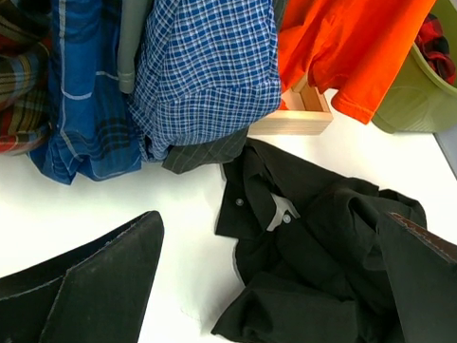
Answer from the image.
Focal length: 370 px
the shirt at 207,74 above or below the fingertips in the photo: above
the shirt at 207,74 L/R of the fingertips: left
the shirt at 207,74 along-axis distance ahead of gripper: 0.141 meters
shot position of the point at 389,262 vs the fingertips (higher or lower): lower
